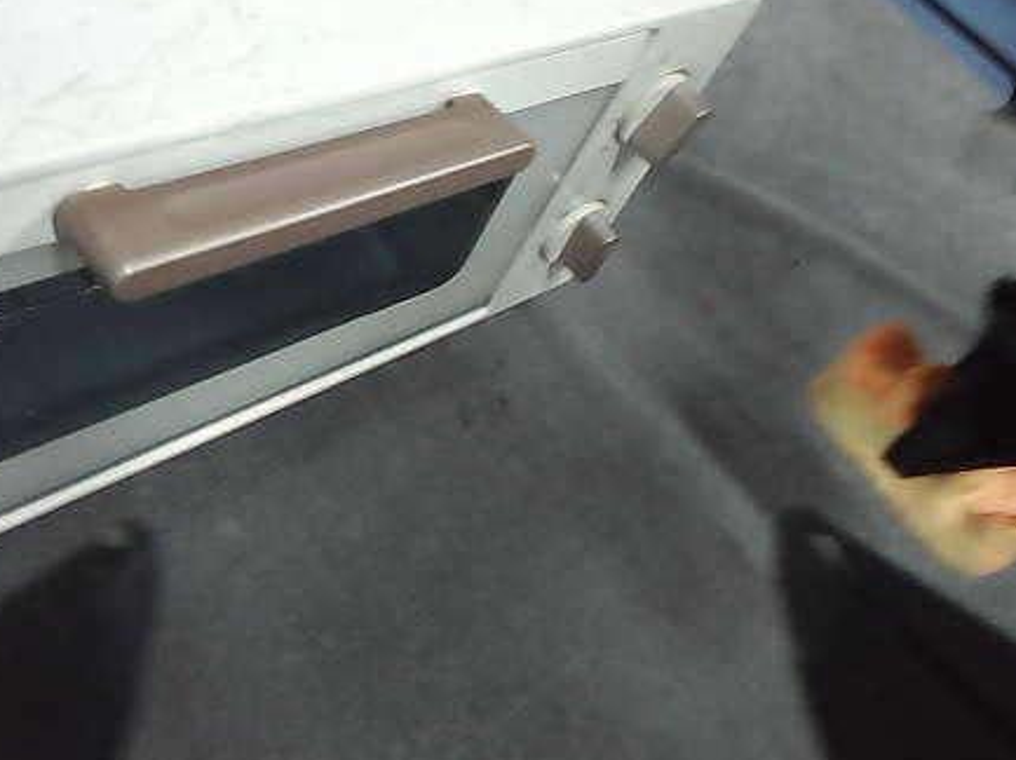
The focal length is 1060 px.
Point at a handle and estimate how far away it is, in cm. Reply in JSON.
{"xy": [153, 240], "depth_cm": 24.2}
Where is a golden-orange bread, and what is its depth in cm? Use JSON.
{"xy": [981, 517], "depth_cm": 43.7}
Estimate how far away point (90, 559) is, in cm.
10.7
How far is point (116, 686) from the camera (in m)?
0.11
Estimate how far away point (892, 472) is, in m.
0.46
